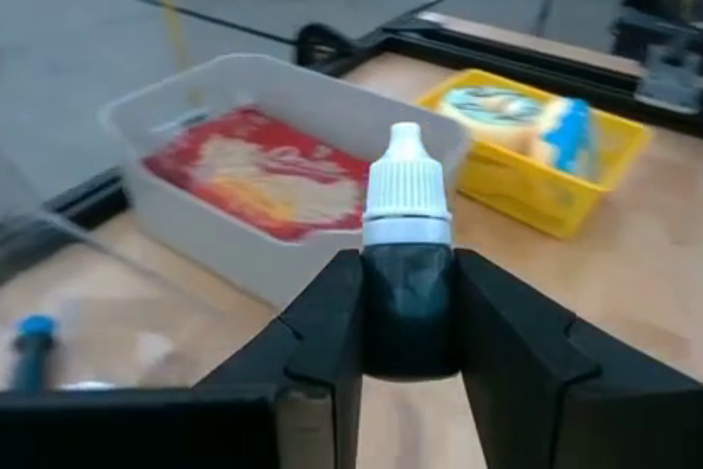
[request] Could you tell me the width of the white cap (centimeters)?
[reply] 1.4 centimeters.
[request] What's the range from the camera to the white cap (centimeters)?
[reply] 9.7 centimeters.
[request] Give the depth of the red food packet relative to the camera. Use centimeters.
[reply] 33.5 centimeters.
